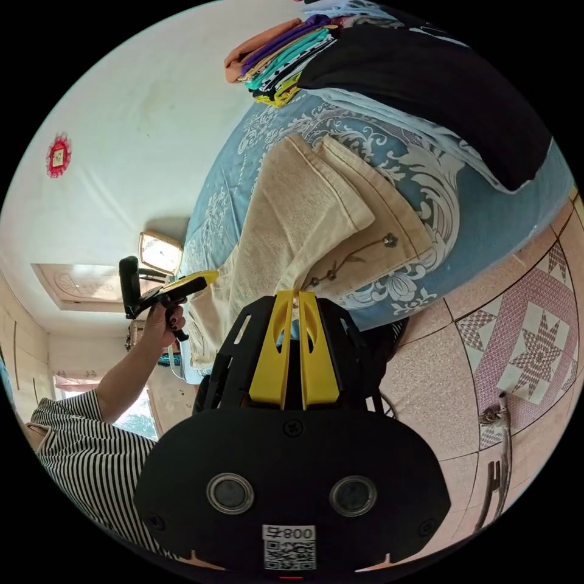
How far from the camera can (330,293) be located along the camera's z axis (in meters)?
0.205

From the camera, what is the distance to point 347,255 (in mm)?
187

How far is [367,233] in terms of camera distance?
0.522ft
